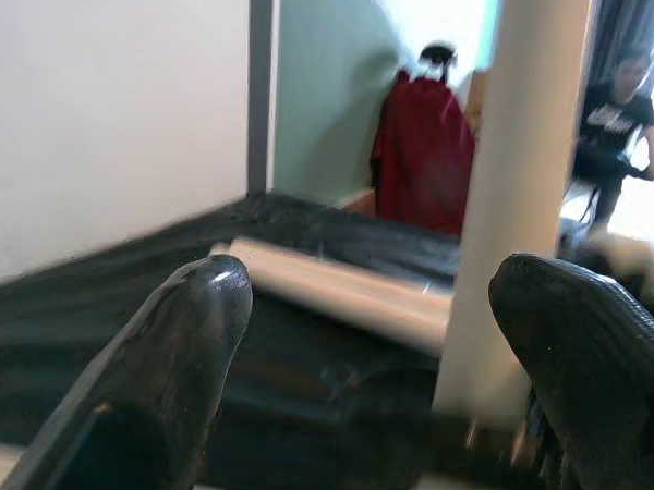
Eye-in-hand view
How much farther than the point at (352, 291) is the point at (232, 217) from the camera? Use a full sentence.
Relative to the point at (352, 291), the point at (232, 217) is further back by 35.0cm.
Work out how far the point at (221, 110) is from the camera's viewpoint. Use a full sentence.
As far as I can tell, the point at (221, 110) is 84.6cm from the camera.
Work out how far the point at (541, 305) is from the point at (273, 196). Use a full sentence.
The vector from the point at (541, 305) to the point at (273, 196) has a length of 81.9cm.
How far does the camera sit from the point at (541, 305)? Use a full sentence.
The camera depth at the point at (541, 305) is 8.2cm.
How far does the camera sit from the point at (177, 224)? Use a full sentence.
In camera coordinates, the point at (177, 224) has a depth of 76.7cm.
